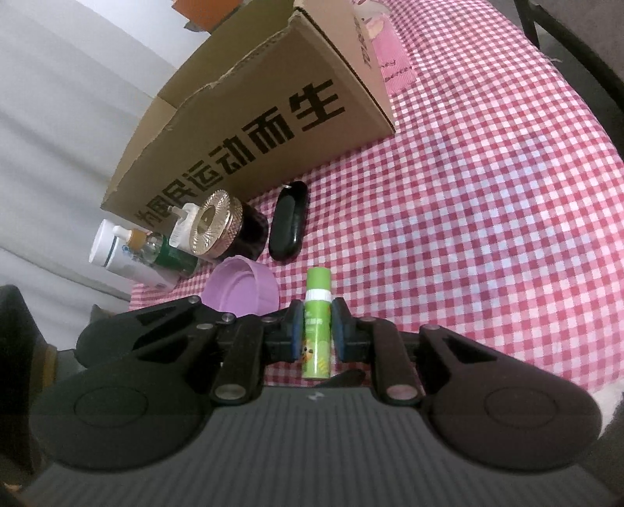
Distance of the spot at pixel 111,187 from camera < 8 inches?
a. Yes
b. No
b.
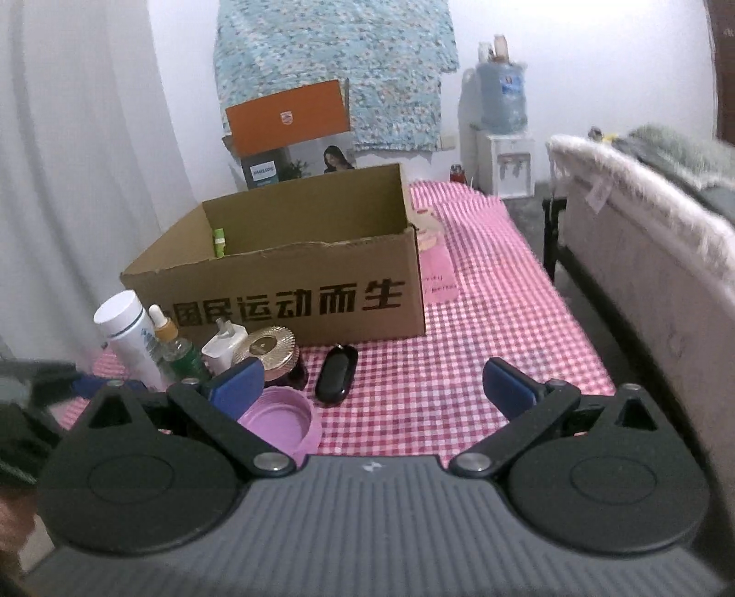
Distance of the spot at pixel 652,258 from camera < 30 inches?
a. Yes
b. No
a.
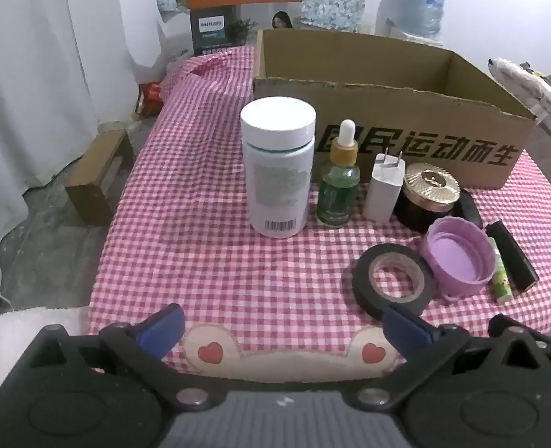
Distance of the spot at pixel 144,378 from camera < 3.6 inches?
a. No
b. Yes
b.
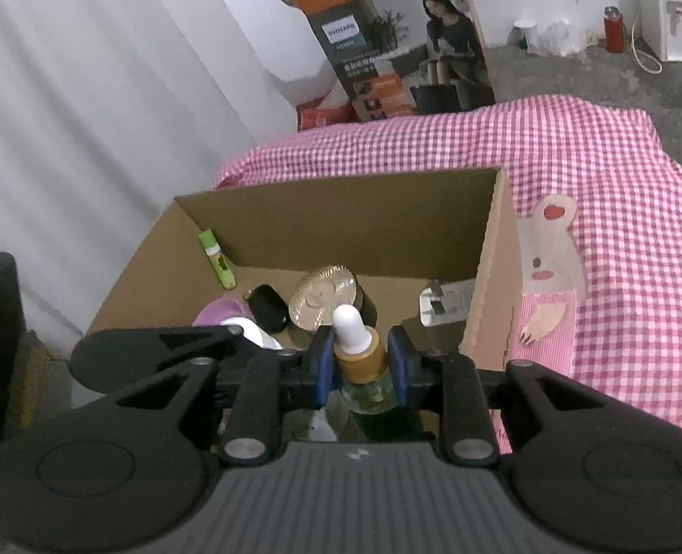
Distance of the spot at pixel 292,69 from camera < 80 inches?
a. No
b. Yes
b.
